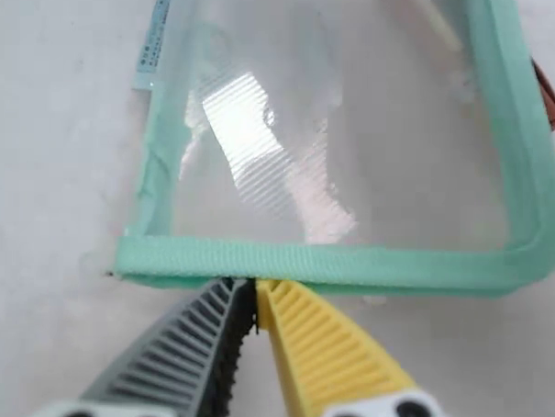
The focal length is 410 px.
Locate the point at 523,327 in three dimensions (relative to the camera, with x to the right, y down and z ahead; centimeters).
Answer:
(8.5, 4.1, 14.3)

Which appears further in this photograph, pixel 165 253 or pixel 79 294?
pixel 79 294

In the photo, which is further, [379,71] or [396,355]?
[379,71]

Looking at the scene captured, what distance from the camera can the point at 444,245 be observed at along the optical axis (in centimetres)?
15.5

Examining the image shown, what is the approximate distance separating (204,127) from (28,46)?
0.106 meters

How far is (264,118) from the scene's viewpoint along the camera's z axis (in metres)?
0.179

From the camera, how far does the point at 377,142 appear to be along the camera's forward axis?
170mm

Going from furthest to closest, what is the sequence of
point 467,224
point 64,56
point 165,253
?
1. point 64,56
2. point 467,224
3. point 165,253

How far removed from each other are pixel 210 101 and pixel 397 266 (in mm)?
109

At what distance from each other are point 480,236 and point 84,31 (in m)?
0.202

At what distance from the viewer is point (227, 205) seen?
0.169m

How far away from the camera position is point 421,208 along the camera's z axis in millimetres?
160

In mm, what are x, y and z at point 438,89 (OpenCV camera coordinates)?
(67, -50, 173)

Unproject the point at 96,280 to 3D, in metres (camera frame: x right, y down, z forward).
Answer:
(-0.073, 0.029, 0.168)

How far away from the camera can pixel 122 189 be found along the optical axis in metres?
0.179

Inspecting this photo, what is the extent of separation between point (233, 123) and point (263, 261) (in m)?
0.079

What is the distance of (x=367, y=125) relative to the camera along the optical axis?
0.173m

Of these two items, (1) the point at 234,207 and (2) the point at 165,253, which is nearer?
(2) the point at 165,253

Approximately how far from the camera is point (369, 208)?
16.2cm

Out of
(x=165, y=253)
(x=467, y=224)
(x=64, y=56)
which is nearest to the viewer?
(x=165, y=253)

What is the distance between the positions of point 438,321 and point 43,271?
6.13 inches

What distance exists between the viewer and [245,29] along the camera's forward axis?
19.1 cm

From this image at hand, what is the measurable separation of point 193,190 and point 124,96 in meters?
0.061
